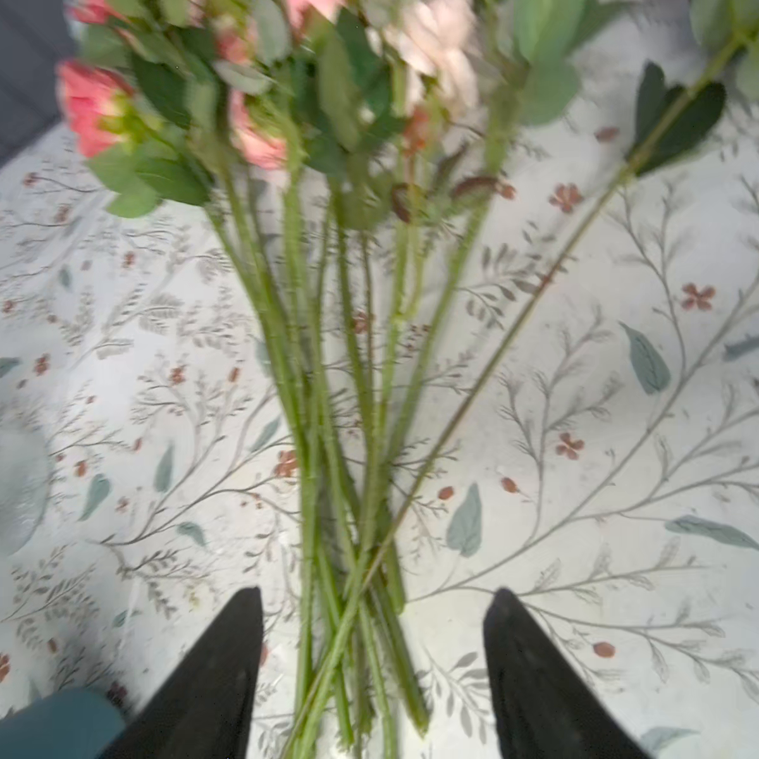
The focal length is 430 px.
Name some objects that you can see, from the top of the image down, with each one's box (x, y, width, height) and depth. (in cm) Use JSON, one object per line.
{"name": "pink flower", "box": [385, 0, 94, 117], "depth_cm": 22.0}
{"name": "pink flower", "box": [216, 23, 40, 42], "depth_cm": 25.6}
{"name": "pink flower", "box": [58, 61, 74, 96], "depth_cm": 33.0}
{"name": "pink flower", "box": [228, 90, 59, 80], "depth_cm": 28.9}

